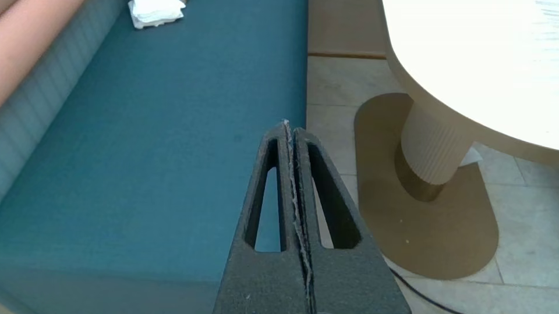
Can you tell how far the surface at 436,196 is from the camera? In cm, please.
113 centimetres
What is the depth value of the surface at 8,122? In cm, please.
65 centimetres
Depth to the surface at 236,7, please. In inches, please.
41 inches
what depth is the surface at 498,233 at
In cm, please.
110 centimetres
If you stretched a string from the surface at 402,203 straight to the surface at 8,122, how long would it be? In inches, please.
39 inches
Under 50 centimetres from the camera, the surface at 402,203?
no
